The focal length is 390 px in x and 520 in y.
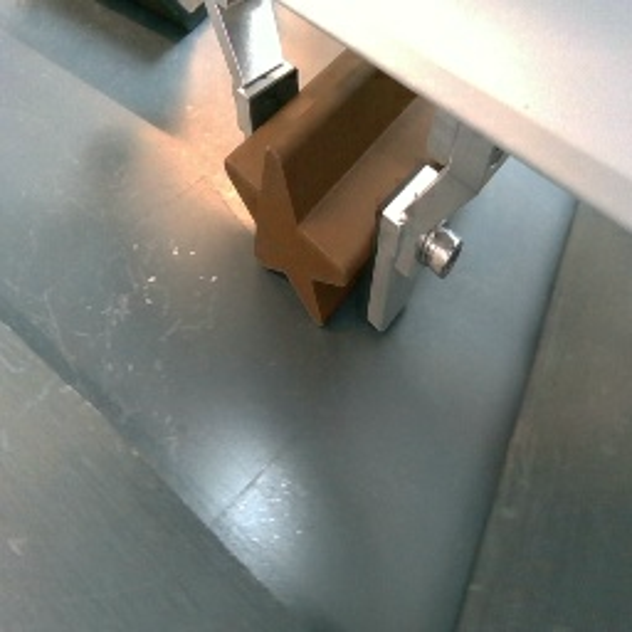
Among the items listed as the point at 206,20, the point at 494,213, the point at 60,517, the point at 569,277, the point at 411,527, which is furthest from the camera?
the point at 206,20

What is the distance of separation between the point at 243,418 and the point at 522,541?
0.083 meters

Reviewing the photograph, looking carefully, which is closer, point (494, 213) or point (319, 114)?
point (319, 114)

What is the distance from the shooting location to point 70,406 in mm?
114

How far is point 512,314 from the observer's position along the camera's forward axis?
0.141 m

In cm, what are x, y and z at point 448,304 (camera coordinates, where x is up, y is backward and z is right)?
(0.3, -14.3, 5.2)

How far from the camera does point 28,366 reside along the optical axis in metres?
0.118

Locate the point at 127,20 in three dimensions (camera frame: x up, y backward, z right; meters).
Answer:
(0.127, -0.219, -0.104)

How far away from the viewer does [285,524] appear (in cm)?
11.4

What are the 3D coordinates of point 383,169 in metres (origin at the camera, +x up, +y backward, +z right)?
(0.037, -0.129, 0.025)

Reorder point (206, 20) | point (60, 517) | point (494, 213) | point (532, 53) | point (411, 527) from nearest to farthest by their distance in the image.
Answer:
point (532, 53) → point (60, 517) → point (411, 527) → point (494, 213) → point (206, 20)

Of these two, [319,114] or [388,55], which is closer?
[388,55]

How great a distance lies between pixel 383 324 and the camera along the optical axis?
0.131 m

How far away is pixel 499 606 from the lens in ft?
0.301

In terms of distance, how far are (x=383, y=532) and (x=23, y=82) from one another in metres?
0.235

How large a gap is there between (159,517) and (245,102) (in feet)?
0.346

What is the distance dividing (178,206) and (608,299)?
15.8 cm

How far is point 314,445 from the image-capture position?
12.3 centimetres

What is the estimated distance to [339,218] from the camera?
120mm

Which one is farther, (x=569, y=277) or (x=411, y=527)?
(x=569, y=277)

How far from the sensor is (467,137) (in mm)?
90

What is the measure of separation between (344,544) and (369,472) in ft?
0.058

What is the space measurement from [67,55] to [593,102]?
0.799 feet
